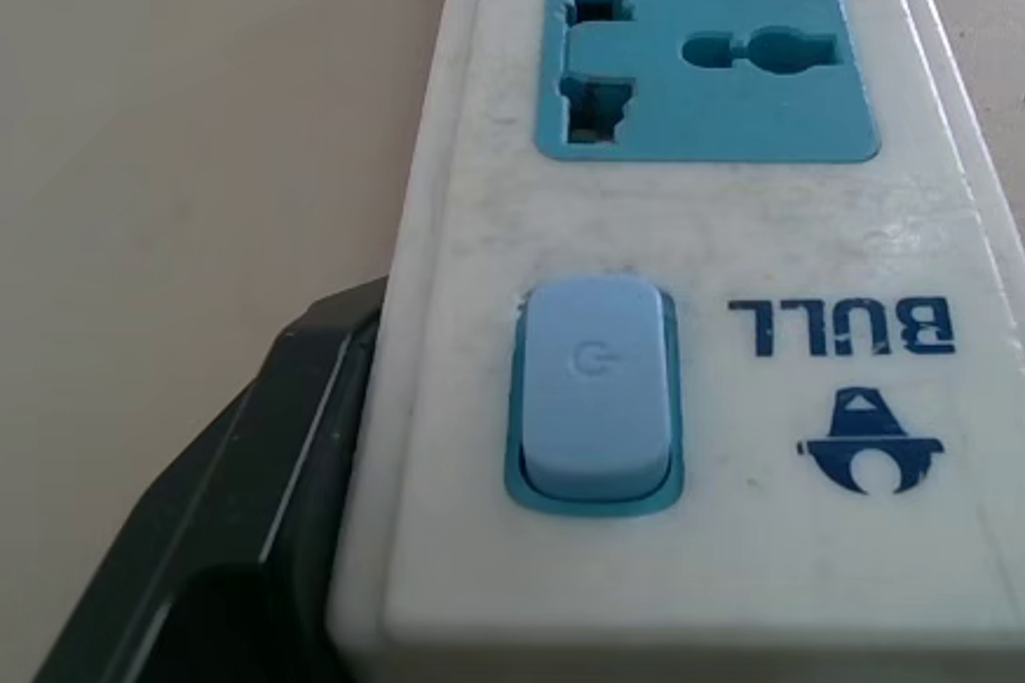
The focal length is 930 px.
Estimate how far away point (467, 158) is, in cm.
8.7
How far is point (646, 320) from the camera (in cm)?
7.1
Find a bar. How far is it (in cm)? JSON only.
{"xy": [704, 137], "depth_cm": 8.8}
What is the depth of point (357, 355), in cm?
7.7
